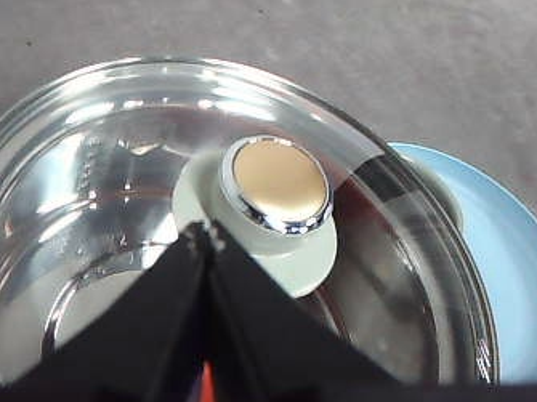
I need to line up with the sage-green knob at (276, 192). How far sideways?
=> I'd say 2.7cm right.
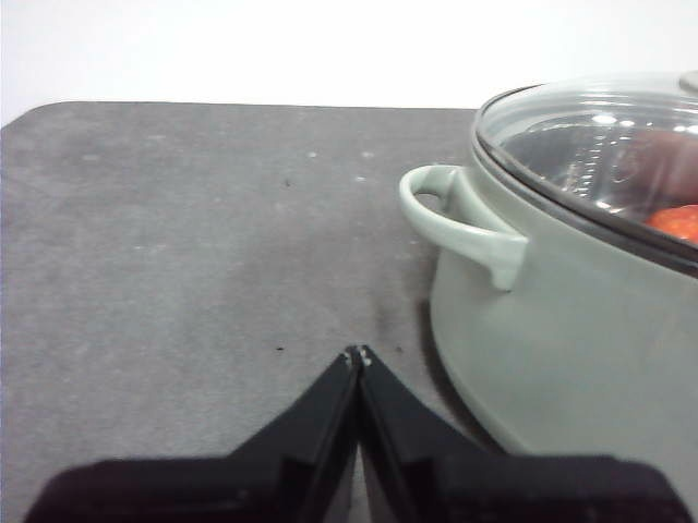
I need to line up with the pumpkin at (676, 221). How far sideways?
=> I'd say 15.6cm right.
